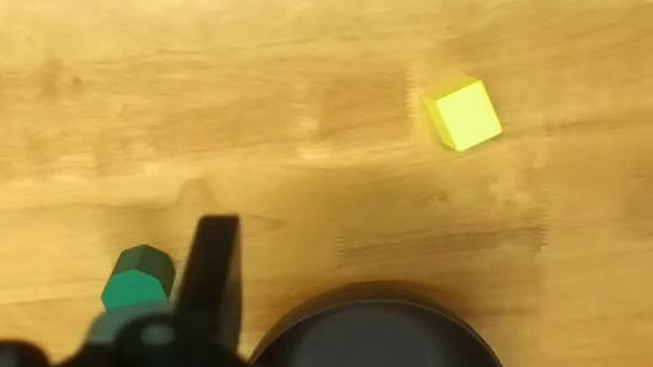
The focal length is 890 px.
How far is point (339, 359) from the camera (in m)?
0.585
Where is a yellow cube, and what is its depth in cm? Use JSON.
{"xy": [465, 117], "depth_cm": 52.0}
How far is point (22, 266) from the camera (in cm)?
56.6
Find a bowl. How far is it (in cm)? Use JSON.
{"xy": [404, 363], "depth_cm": 58.8}
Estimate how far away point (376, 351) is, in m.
0.585
